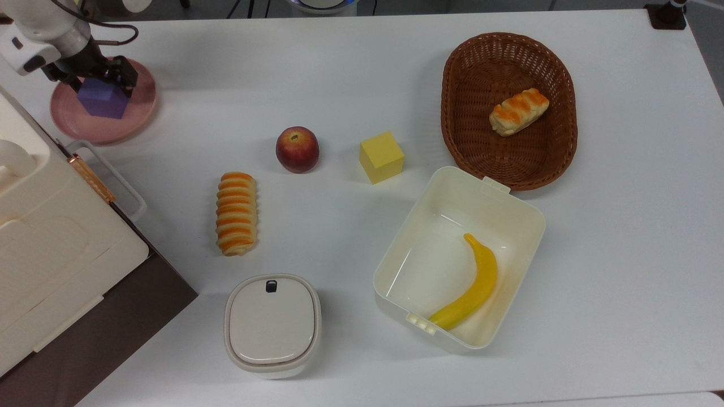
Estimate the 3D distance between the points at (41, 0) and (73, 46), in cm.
10.0
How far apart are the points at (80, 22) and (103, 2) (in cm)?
10.0
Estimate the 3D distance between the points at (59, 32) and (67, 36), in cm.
1.5
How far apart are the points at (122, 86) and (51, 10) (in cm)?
22.2
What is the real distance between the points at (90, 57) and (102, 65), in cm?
3.6
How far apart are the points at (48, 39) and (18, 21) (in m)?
0.044
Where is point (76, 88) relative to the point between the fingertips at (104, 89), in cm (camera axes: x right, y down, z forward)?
-4.3, 0.2, -1.7
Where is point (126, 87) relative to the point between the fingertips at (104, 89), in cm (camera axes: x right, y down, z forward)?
5.2, 0.1, -2.4
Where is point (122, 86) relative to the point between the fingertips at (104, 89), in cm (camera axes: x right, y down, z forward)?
5.2, 0.3, -4.0
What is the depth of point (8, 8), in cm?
66.1
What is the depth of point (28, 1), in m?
0.657
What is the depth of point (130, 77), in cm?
88.4
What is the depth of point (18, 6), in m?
0.657
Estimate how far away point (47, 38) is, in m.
0.727
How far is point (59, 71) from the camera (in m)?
0.892
